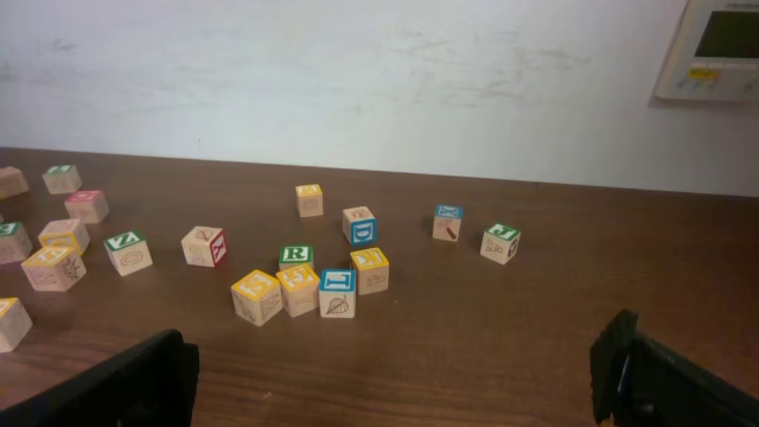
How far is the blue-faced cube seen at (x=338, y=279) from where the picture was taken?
It's about 34.0 centimetres away.
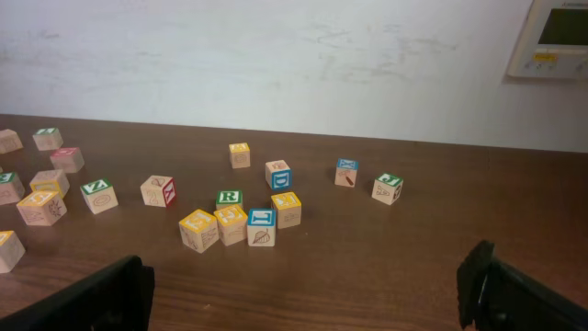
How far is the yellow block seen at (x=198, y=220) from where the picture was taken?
It's about 33.2 centimetres away.
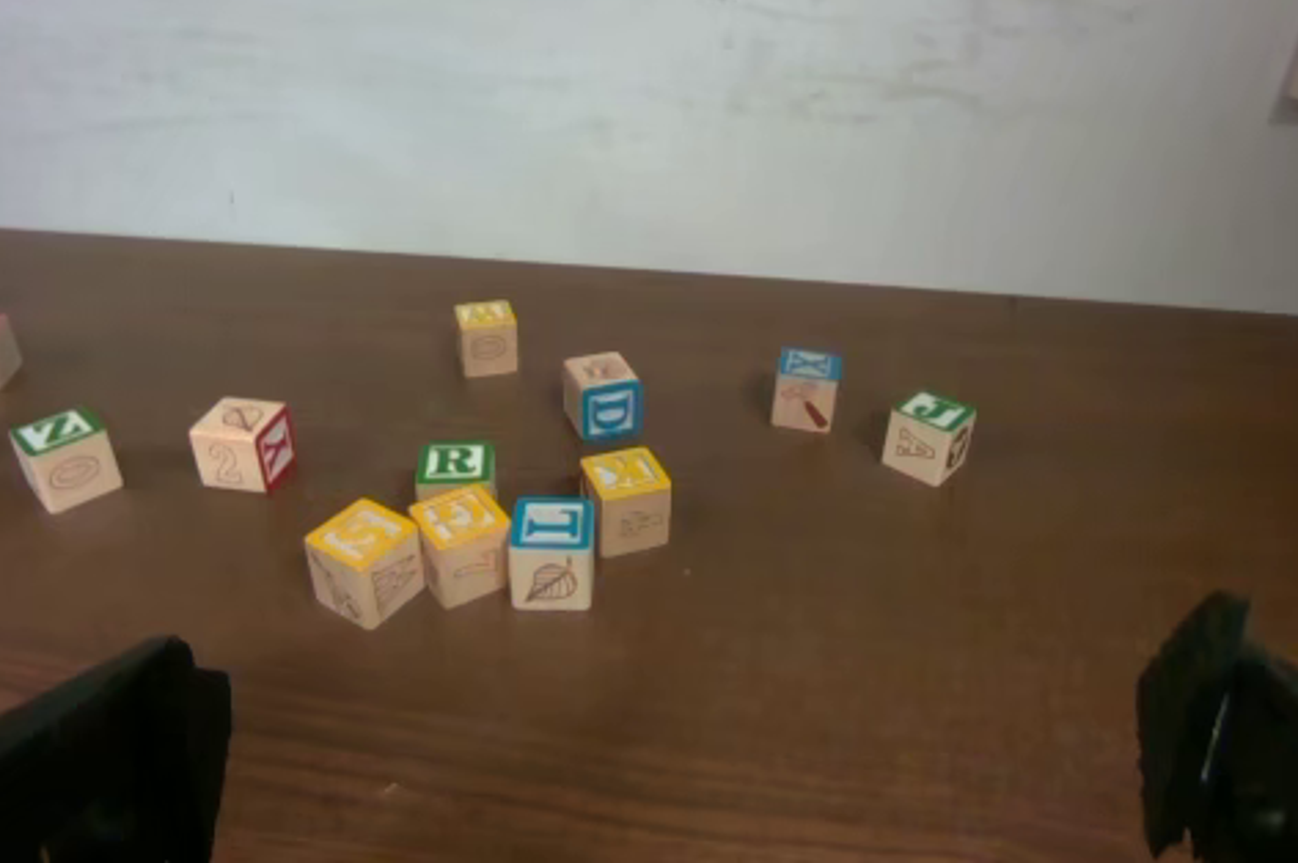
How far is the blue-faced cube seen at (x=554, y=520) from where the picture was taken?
It's about 34.0 centimetres away.
